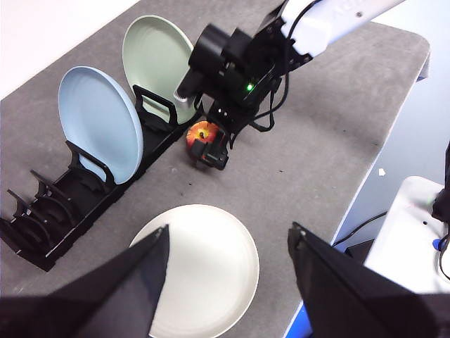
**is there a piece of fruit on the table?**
yes, a reddish one

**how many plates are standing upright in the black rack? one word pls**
Two

**How does the arm need to move the fingertips, in the gripper frame, to reach the spot at [204, 271]?**
Relative to the jaws and in their own frame, the spot at [204, 271] is 3.8 centimetres left, 24.0 centimetres down and 28.2 centimetres forward.

**How much does the wrist need to advance for the fingertips to be even with the apple at [202, 130]?**
Along where the gripper points, the separation between its tips and the apple at [202, 130] is 43.4 centimetres.

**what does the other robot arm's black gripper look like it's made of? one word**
Plastic

